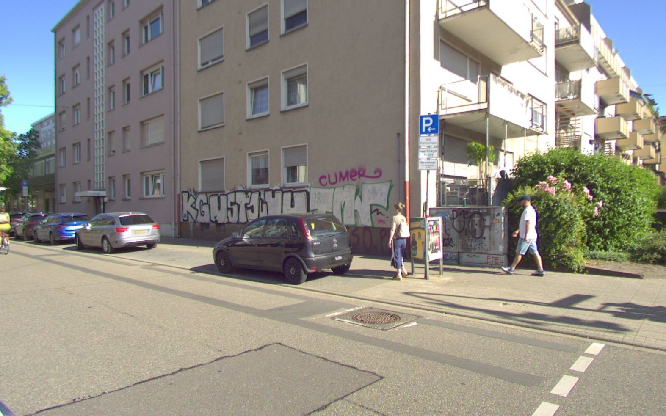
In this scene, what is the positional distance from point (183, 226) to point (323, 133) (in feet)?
32.5

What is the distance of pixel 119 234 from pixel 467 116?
12344 mm

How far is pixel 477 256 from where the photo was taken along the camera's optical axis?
405 inches

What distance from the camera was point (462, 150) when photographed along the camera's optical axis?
543 inches

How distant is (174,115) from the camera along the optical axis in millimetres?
20775

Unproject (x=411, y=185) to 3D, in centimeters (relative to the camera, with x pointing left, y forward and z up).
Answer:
(-221, 1183, 63)

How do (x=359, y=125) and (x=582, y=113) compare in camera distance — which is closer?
(x=359, y=125)

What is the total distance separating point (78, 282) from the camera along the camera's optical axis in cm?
909

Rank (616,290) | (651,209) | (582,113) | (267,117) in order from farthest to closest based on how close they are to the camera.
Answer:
(582,113), (267,117), (651,209), (616,290)

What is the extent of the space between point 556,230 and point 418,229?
10.0ft

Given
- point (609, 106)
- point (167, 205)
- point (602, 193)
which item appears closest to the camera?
point (602, 193)

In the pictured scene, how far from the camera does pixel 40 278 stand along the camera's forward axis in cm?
1006

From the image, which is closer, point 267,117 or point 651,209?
point 651,209

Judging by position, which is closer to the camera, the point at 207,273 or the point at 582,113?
the point at 207,273

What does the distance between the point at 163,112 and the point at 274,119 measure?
8.81 meters

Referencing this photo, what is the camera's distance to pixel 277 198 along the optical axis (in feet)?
51.4

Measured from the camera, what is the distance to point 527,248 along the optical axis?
346 inches

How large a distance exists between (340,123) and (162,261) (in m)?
6.99

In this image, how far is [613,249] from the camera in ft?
34.1

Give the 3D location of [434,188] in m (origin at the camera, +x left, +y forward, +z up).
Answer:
(-2.92, 12.13, 0.56)

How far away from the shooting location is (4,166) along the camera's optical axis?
31809 millimetres

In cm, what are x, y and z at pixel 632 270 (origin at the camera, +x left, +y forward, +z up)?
(-612, 862, -124)

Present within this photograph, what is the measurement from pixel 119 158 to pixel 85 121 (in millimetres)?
6667
